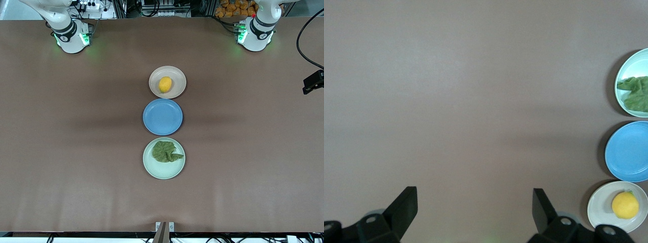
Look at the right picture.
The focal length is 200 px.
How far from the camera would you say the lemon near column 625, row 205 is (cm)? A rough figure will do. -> Around 60 cm
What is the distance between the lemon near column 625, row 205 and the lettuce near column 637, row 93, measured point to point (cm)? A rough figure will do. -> Around 34 cm
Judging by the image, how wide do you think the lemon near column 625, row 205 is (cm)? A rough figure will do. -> Around 8 cm
